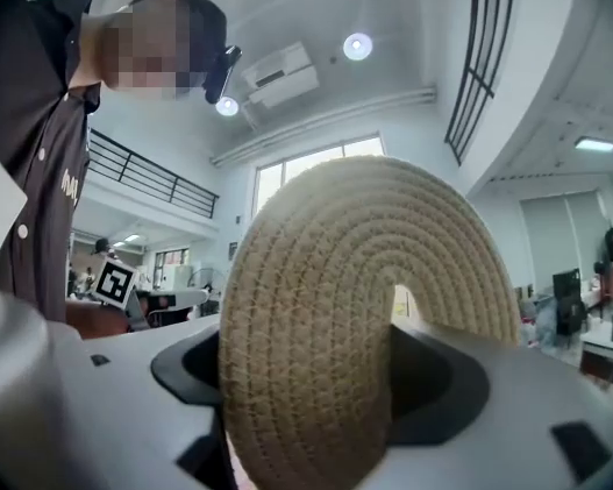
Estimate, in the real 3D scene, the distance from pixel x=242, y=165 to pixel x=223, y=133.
About 58.5 inches.

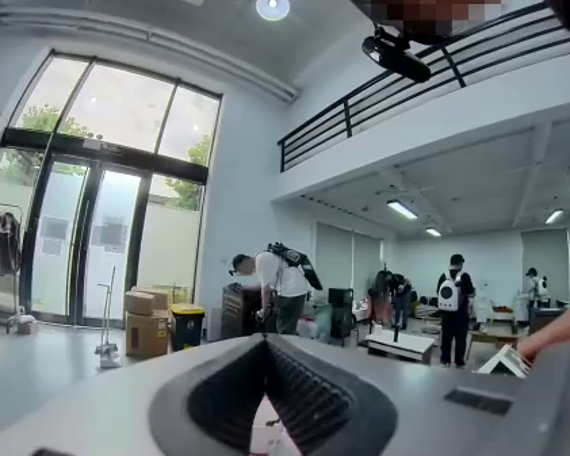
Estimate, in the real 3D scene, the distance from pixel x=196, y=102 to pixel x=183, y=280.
About 130.6 inches.

